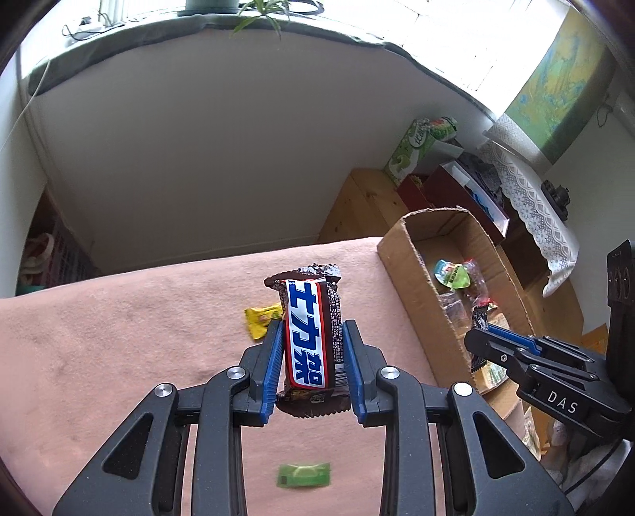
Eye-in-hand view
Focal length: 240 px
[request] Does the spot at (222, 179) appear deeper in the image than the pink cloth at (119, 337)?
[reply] Yep
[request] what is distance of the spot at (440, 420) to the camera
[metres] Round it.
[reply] 0.06 metres
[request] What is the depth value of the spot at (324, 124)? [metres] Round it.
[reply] 0.60 metres
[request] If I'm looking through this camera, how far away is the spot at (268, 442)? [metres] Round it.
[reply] 0.16 metres
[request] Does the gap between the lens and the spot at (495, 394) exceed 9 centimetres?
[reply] Yep
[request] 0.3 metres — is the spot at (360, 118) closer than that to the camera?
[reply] Nope
